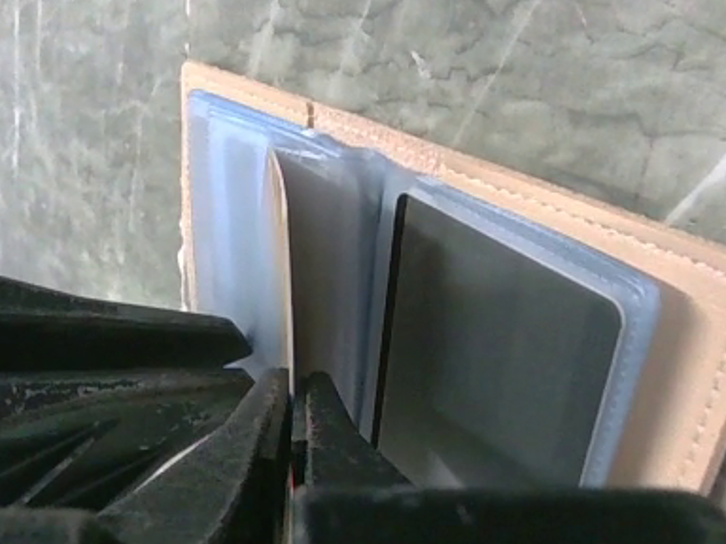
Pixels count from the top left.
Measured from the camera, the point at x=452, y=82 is 13.5 centimetres away.
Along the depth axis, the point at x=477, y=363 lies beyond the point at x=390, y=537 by 9.9 centimetres.
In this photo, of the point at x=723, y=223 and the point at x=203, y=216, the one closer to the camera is the point at x=723, y=223.
